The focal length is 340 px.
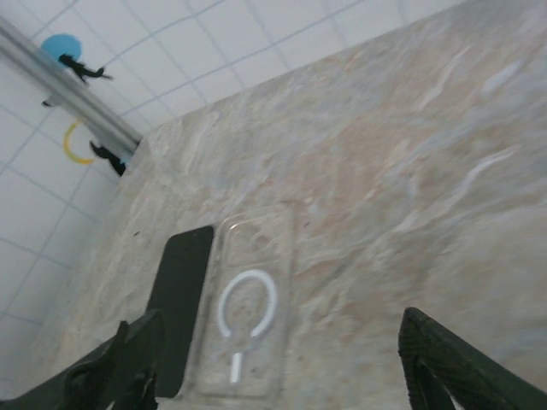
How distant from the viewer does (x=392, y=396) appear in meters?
0.174

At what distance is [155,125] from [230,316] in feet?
1.420

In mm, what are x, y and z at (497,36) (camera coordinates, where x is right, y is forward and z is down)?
(182, 274, -140)

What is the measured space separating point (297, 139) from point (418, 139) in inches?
4.78

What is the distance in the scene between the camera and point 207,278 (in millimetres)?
286

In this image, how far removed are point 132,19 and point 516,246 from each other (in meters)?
0.475

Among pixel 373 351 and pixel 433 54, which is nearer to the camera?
pixel 373 351

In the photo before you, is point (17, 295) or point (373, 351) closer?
point (373, 351)

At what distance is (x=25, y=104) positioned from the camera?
488 mm

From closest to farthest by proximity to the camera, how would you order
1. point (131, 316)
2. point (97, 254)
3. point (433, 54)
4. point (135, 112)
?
point (433, 54), point (131, 316), point (97, 254), point (135, 112)

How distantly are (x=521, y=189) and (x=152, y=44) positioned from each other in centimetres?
45.2

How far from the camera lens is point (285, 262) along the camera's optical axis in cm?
26.0

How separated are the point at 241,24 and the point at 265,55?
48mm

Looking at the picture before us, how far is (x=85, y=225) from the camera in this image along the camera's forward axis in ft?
1.756

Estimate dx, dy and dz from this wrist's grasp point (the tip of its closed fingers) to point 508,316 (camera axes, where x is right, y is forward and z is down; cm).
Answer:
(11.5, 7.2, 2.1)

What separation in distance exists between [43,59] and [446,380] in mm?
621

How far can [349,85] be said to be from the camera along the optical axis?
34.4cm

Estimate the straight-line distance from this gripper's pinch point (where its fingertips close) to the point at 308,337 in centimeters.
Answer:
13.4

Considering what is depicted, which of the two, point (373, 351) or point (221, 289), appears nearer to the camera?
point (373, 351)

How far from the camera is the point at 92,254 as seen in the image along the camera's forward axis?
1.432ft

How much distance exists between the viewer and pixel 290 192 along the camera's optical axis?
0.989ft

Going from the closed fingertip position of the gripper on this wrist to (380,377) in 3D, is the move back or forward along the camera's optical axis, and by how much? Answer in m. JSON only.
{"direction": "forward", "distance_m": 0.087}

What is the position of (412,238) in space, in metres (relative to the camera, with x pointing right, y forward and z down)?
(0.088, 0.216, 0.022)

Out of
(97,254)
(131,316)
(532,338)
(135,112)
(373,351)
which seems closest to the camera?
(532,338)

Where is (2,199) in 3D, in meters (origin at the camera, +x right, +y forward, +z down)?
(-0.371, 0.447, -0.008)

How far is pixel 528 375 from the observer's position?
151 millimetres

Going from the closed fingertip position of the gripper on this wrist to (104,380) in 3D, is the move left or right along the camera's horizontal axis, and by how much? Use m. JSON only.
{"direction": "left", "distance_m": 0.035}
